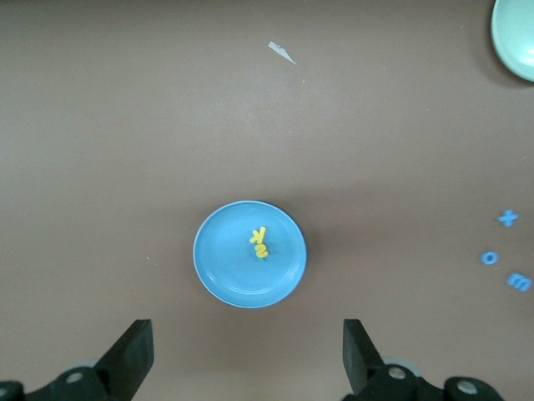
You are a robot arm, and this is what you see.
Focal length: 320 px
distance, fingertips to the blue plate at (244, 280) = 0.437 m.
